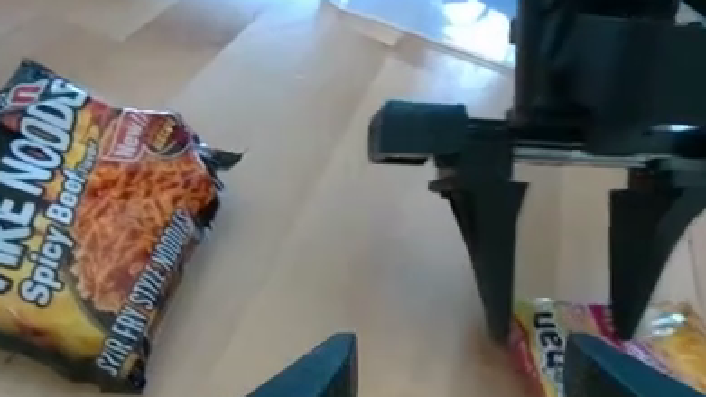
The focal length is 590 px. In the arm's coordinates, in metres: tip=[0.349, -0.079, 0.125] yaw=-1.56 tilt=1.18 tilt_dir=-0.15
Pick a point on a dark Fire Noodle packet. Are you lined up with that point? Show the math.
Dark Fire Noodle packet: pixel (20, 219)
Spot straight below the gripper: below the image
Gap right in the image ≈ -0.121 m
Gap up in the image ≈ 0.090 m
Image right, in the arm's axes = (cos(yaw), sin(yaw)) = (cos(-1.56), sin(-1.56)) = (0.011, -1.000)
Image up, in the arm's axes = (-sin(yaw), cos(yaw)) = (1.000, 0.011)
Move = gap right * image right + gap up * image up = -0.121 * (0.011, -1.000) + 0.090 * (1.000, 0.011) = (0.089, 0.122) m
Target = tip + move = (0.349, -0.079) + (0.089, 0.122) = (0.438, 0.043) m
Distance to move = sqrt(0.089^2 + 0.122^2) = 0.151 m
Lined up (within 0.02 m)? 0.151 >= 0.02, so no
